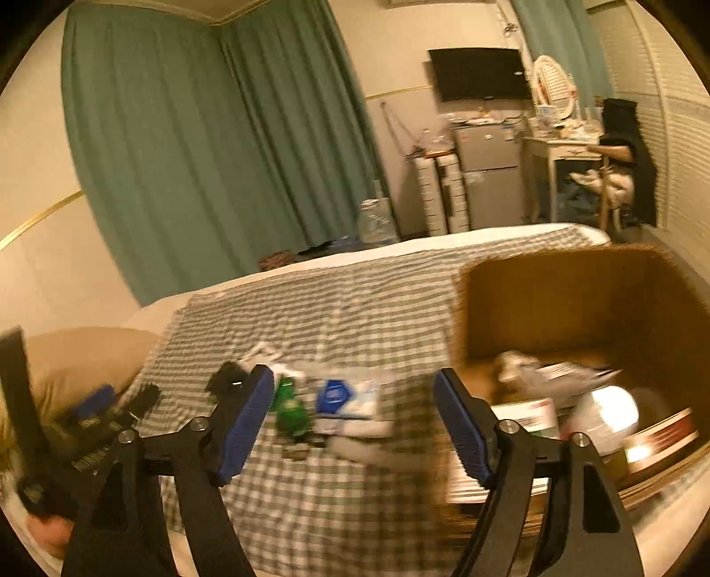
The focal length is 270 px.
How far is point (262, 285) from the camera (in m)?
0.66
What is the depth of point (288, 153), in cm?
201.4
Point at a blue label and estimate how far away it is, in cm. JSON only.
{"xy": [341, 399], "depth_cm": 32.4}
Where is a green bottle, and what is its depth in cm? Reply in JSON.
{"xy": [291, 406], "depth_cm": 31.5}
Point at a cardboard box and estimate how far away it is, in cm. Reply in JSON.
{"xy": [577, 302], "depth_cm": 23.3}
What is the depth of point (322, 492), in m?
0.25
